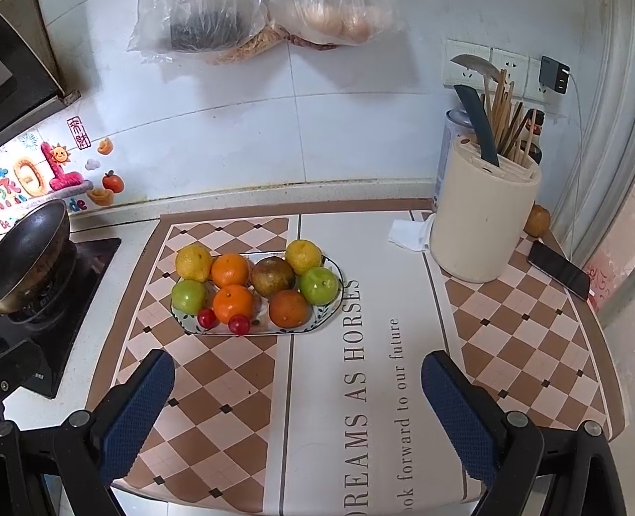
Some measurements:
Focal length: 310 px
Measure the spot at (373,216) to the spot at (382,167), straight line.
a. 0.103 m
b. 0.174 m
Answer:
a.
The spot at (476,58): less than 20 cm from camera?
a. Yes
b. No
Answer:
b.
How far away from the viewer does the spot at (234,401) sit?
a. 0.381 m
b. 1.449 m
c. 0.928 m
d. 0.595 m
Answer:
a.
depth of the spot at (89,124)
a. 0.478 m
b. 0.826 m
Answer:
a.
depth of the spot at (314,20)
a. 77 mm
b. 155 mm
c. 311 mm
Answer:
c.
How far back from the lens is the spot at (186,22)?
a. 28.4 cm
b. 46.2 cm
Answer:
a.
